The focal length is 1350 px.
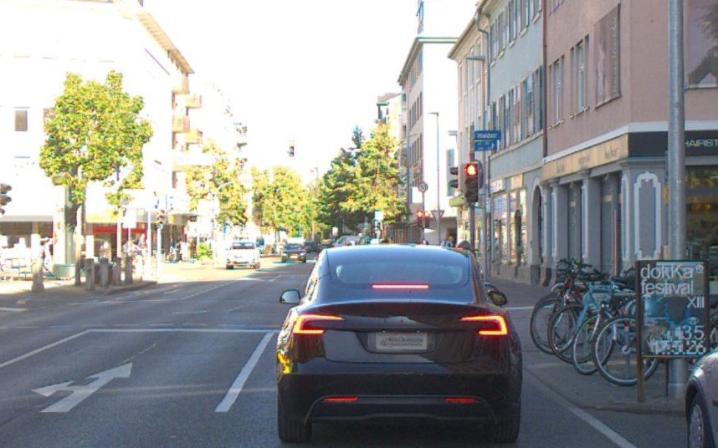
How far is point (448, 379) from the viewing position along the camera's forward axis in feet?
30.9

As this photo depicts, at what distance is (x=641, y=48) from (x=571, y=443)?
22.4 meters

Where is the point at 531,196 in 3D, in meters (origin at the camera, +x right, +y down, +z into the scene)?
(6.05, -0.90, 47.21)

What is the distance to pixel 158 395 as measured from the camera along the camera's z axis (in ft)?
43.6

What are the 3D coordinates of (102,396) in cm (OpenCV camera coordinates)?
(-247, 159, 1308)

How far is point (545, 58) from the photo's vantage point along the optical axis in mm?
43603

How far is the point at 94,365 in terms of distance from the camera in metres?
16.6

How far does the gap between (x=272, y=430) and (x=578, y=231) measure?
29099mm

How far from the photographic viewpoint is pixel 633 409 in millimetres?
12204

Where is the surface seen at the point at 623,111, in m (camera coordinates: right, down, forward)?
(6.34, -2.56, 32.24)

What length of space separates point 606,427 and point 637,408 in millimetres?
1313

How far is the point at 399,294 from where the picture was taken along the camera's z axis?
9.56 metres

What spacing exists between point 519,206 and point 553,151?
25.9ft

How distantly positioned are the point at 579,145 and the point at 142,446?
2883 centimetres

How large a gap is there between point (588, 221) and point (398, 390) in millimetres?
27716

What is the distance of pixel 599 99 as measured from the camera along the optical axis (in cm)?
3487

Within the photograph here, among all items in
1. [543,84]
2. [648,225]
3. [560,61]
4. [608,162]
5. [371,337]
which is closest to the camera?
[371,337]

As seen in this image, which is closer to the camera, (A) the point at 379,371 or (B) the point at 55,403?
(A) the point at 379,371

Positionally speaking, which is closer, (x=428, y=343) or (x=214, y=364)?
(x=428, y=343)

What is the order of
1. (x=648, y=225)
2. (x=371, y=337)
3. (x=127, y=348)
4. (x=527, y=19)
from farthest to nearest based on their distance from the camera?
(x=527, y=19) → (x=648, y=225) → (x=127, y=348) → (x=371, y=337)

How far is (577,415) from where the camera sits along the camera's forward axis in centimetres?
1161

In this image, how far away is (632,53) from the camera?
31338mm

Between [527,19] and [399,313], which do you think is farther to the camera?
[527,19]
